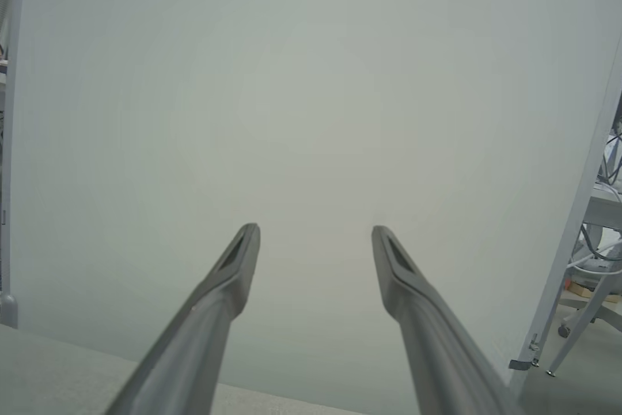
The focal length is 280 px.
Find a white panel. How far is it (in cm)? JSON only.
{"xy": [283, 143], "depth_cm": 54.7}
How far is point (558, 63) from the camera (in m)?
0.466
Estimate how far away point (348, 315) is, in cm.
57.3
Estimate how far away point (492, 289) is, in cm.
52.8
